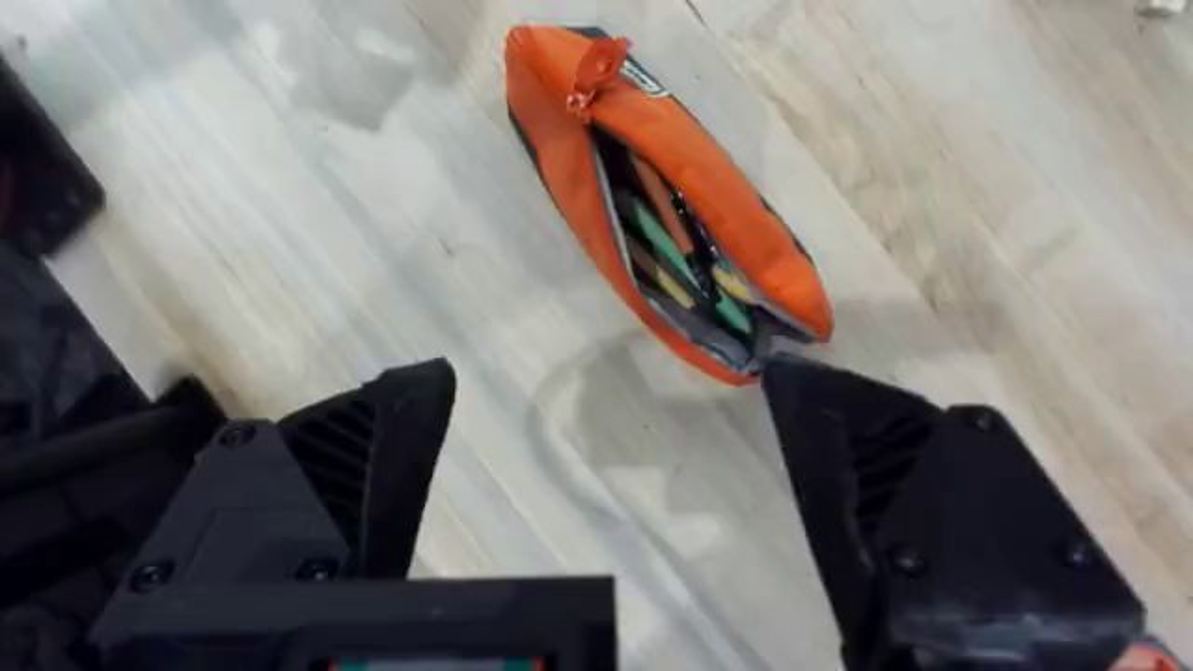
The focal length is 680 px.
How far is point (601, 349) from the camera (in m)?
0.431
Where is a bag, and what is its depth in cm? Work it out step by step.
Position in the image: (701, 260)
Edges: (588, 250), (717, 146)
Span in pixels = sqrt((717 - 588)^2 + (250 - 146)^2) = 166 px
Physical span: about 8.9 cm
Depth = focal length * physical span / span in pixels = 680 * 8.9 / 166 = 36.5 cm
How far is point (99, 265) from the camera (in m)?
0.475
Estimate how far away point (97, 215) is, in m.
0.472
